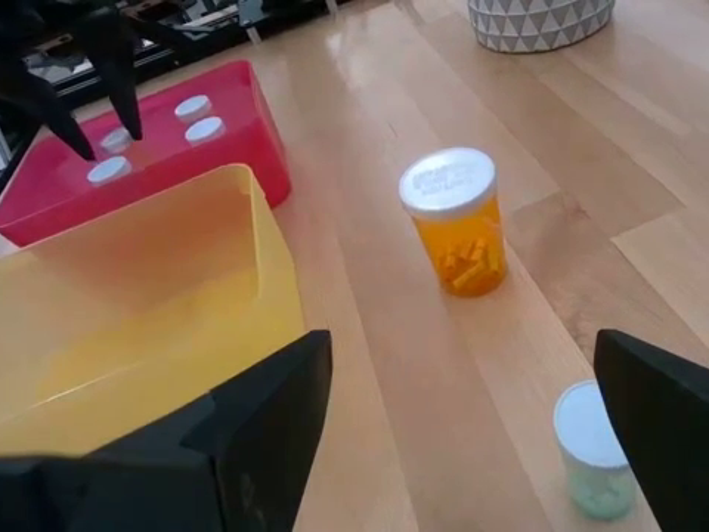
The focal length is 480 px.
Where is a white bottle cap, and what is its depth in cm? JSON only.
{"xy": [114, 167], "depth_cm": 31.8}
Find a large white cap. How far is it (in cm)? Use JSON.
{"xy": [194, 110], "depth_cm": 34.8}
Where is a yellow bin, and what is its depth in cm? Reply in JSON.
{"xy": [111, 319], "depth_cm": 30.8}
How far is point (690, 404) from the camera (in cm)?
7.4
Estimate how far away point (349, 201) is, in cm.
33.6
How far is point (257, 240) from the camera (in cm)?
21.6
